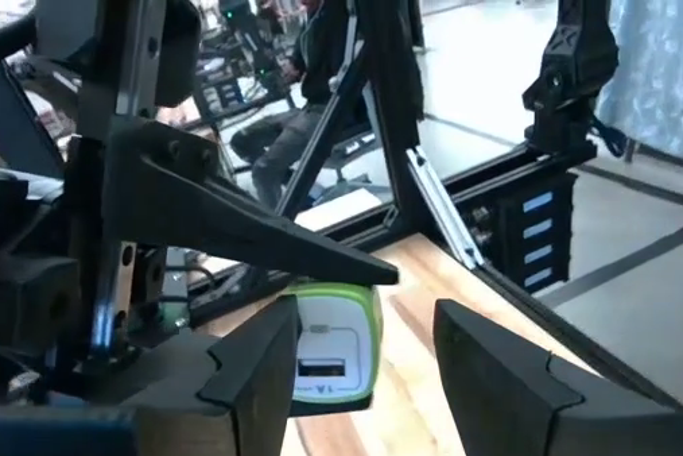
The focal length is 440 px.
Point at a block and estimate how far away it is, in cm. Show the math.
Pixel: (333, 343)
Edges: (334, 283), (337, 412)
Span in pixels = √((337 − 334)² + (412 − 283)²) = 129 px
Physical span ≈ 3.4 cm
Distance = focal length × physical span ÷ span in pixels = 440 × 3.4 ÷ 129 = 11.6 cm
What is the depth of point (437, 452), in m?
0.31
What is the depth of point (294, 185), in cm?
49.9
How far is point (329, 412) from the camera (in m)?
0.11
